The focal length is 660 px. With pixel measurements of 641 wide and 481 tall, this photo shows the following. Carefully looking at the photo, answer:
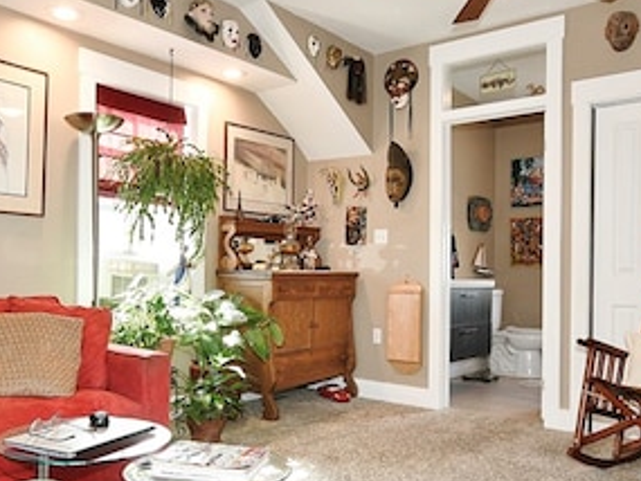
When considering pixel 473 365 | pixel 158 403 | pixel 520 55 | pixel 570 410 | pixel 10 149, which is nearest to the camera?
pixel 158 403

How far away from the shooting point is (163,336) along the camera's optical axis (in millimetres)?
3378

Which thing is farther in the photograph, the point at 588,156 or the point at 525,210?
the point at 525,210

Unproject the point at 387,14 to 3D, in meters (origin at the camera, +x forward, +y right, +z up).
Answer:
(4.41, 0.44, 1.48)

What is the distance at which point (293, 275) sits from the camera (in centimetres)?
440

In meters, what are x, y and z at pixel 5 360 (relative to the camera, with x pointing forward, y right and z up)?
(2.63, -1.28, -0.49)

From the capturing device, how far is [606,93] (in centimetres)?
404

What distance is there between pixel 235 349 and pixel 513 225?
3991 millimetres

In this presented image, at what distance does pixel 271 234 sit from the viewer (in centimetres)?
491

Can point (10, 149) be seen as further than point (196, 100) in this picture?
No

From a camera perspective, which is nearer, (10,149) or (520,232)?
(10,149)

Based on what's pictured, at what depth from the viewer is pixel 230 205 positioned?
184 inches

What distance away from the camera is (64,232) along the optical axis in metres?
3.71

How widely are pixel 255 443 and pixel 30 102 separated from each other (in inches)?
86.9

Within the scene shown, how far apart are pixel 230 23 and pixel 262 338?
200 cm

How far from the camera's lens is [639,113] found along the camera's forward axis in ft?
13.1

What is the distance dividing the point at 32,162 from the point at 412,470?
2540mm

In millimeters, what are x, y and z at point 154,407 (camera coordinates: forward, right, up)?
(2772, -713, -721)

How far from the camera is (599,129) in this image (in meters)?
4.11

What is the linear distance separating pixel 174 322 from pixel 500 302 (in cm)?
408

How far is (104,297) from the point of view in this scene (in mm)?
3811

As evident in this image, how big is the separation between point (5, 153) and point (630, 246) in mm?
3575

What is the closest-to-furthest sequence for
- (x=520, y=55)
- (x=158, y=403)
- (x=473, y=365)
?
(x=158, y=403), (x=520, y=55), (x=473, y=365)
